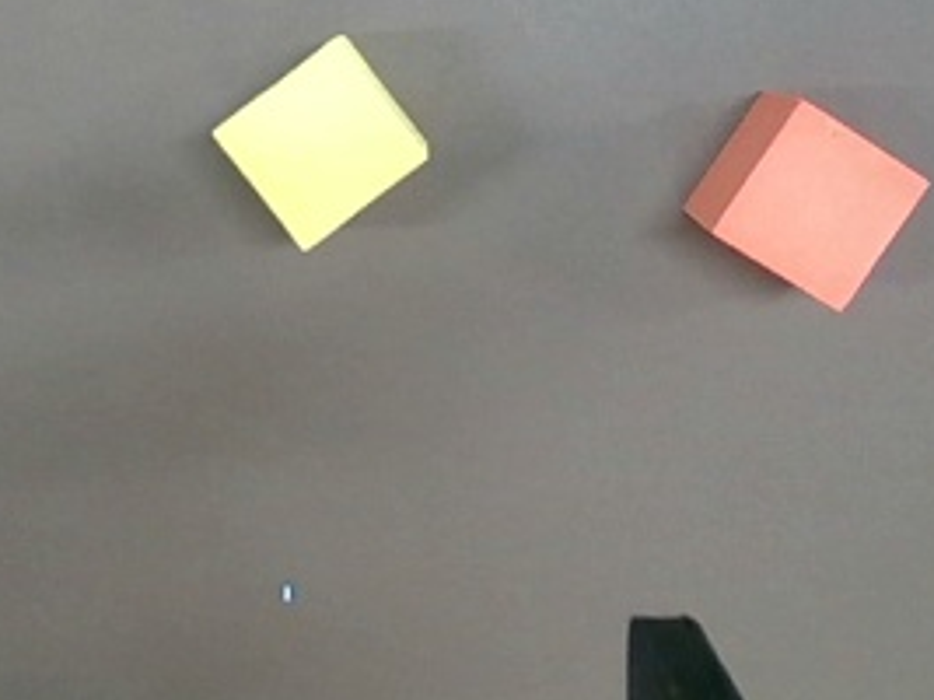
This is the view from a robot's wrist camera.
(1) To get the yellow block seen at (323,145) sliding away from the orange cube seen at (795,190), which side of it do I hit, left or right, camera view?
Solution: right
(2) If you scanned the image starting at its left edge, which would you reach last, the yellow block seen at (323,145) or the orange cube seen at (795,190)?
Solution: the orange cube
